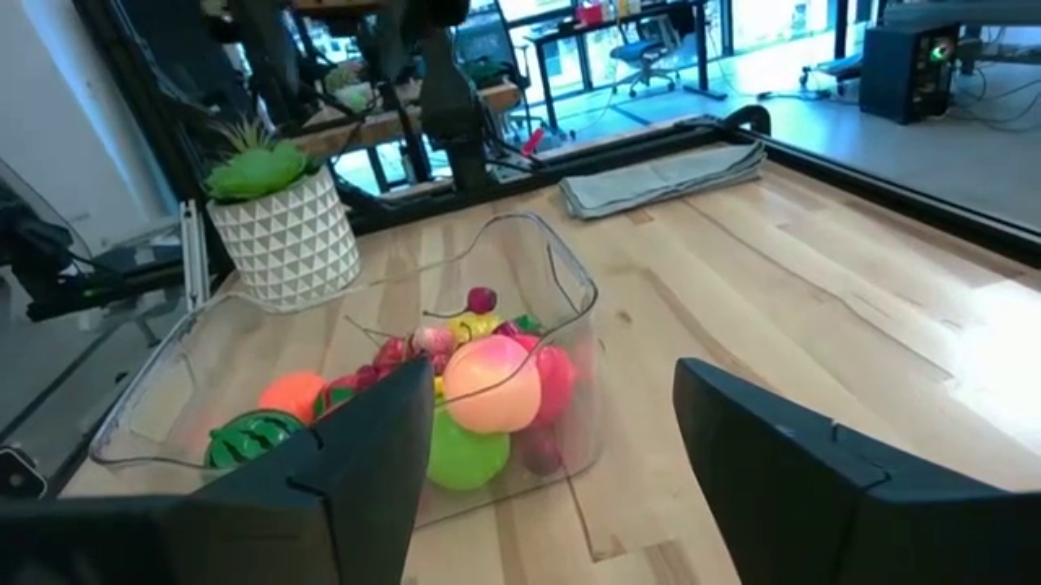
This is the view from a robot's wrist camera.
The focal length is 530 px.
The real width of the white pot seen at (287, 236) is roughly 12.4 cm.
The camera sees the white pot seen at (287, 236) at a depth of 54.3 cm.
